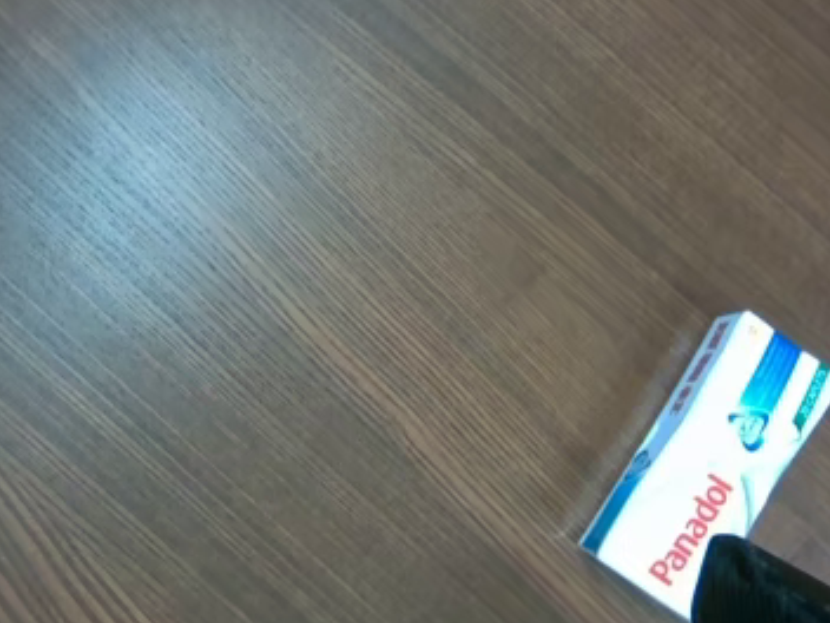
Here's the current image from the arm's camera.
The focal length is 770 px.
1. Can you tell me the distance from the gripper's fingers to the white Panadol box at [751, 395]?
27.4 centimeters.
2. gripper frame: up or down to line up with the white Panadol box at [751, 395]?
Down.
